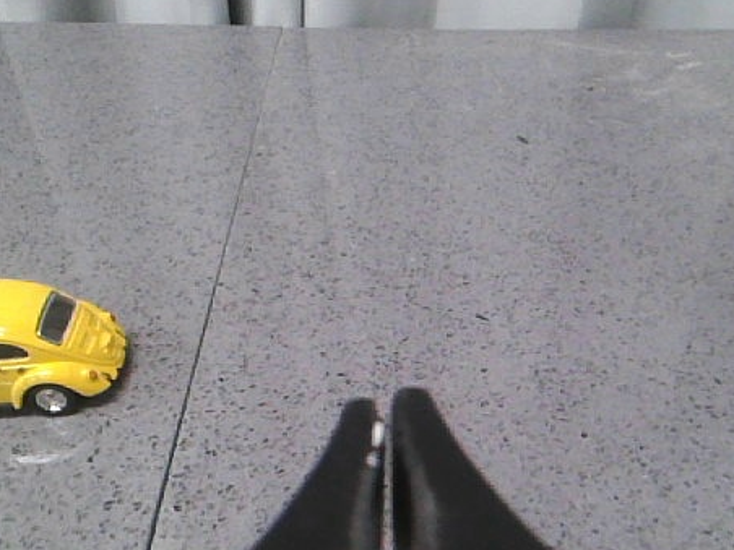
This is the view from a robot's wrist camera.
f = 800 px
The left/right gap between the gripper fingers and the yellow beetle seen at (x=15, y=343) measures 13.9 cm to the left.
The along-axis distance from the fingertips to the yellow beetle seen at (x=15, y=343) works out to 16.5 cm.
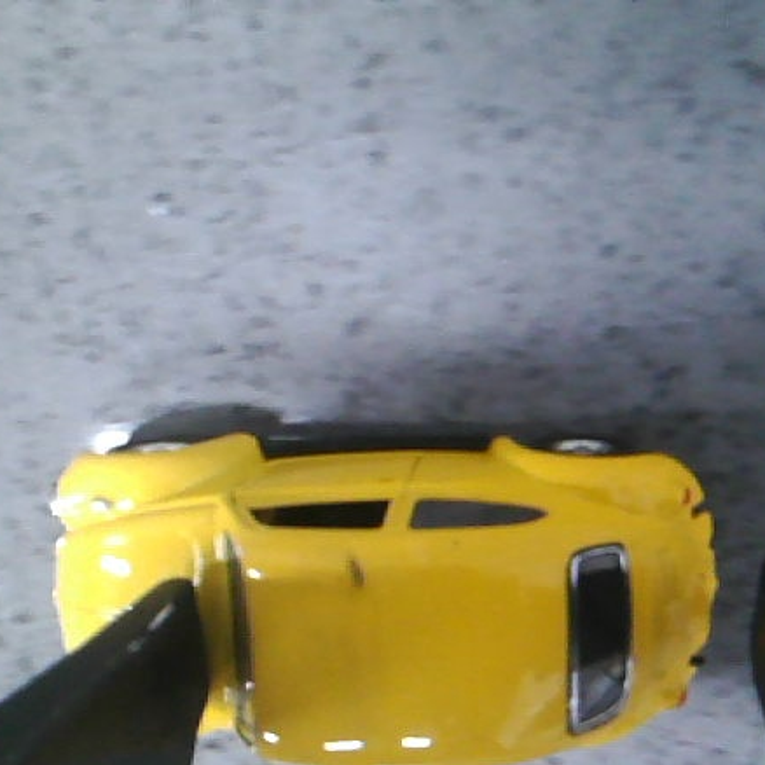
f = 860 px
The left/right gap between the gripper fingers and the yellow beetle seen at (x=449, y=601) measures 0.6 cm to the left.
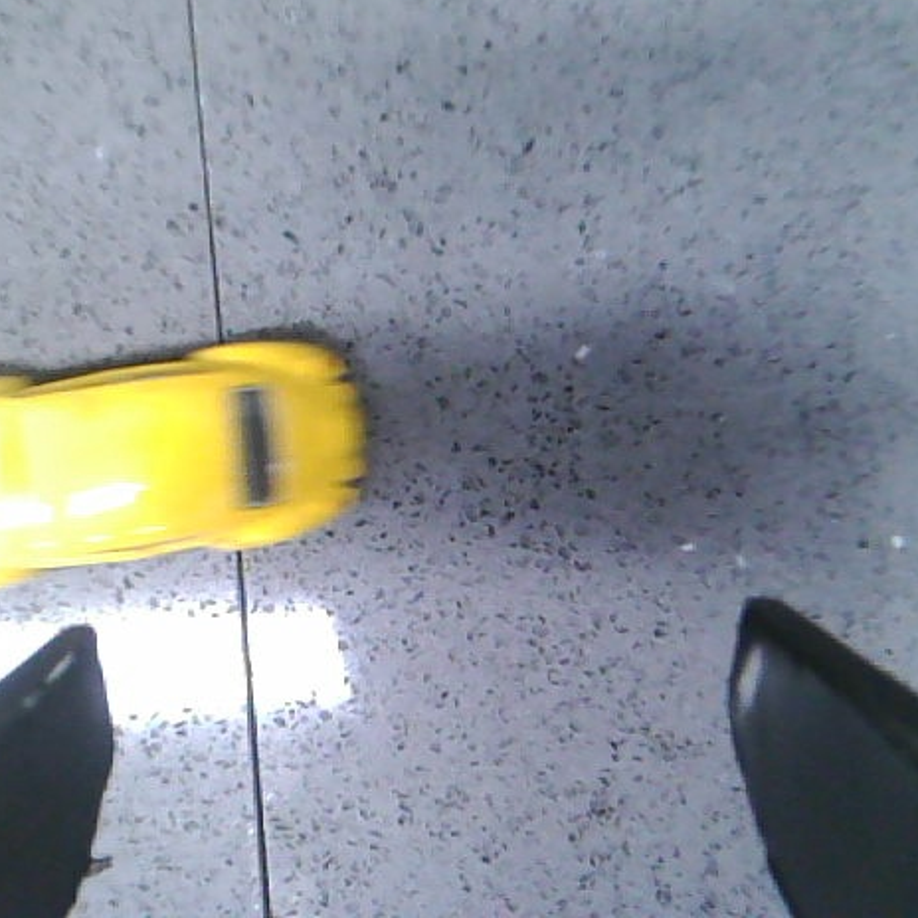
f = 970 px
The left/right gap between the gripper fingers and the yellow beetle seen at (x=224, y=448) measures 4.6 cm to the left.
